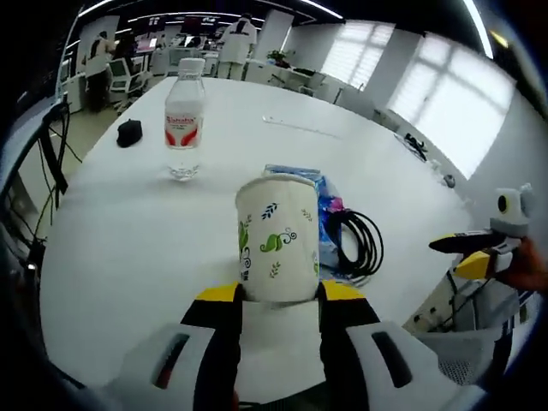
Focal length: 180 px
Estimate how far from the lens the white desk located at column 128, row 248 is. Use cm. That's 15.6 centimetres.
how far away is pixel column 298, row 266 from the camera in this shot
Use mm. Maybe 99 millimetres.
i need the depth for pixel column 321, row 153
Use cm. It's 45.6 centimetres away.
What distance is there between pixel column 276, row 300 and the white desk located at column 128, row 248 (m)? Roughly 0.191 metres.
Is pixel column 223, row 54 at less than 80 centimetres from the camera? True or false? false
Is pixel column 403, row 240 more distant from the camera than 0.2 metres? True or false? true
